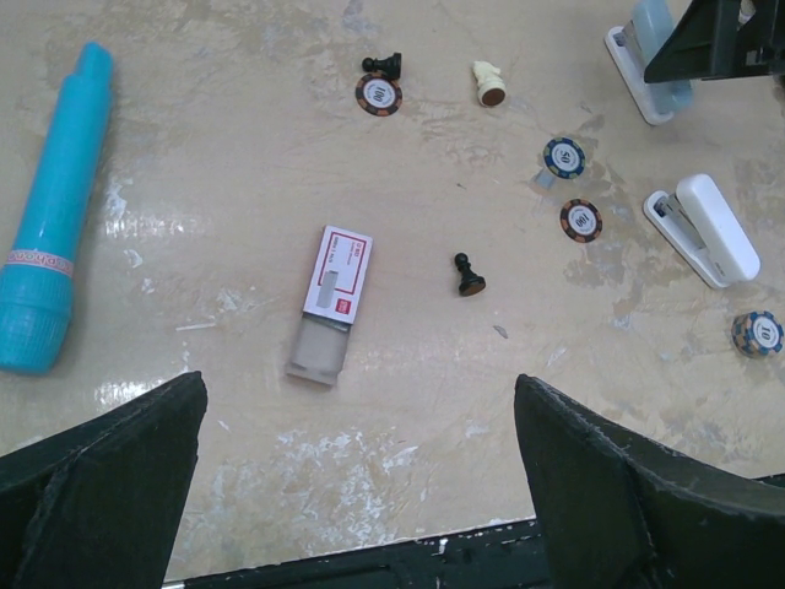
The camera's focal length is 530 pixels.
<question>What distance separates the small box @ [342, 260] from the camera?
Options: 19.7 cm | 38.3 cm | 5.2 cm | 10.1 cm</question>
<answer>38.3 cm</answer>
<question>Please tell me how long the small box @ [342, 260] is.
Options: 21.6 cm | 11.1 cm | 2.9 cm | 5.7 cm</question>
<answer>11.1 cm</answer>
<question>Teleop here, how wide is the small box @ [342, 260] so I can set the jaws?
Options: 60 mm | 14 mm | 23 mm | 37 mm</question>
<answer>37 mm</answer>
